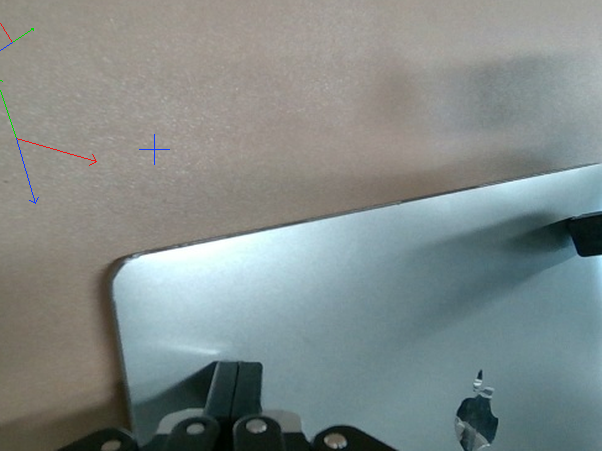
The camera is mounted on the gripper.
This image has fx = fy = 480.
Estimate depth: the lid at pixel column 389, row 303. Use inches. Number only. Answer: 8
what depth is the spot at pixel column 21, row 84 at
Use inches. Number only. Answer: 5
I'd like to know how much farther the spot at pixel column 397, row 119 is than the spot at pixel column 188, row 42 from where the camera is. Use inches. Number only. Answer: 2
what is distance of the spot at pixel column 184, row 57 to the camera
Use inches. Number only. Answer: 6
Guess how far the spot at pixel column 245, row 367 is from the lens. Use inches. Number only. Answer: 6
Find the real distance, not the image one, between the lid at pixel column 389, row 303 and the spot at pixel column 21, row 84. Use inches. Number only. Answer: 6
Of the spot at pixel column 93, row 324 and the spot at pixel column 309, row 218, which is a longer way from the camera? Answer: spot at pixel column 309, row 218
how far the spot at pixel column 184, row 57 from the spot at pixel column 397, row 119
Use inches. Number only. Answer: 4
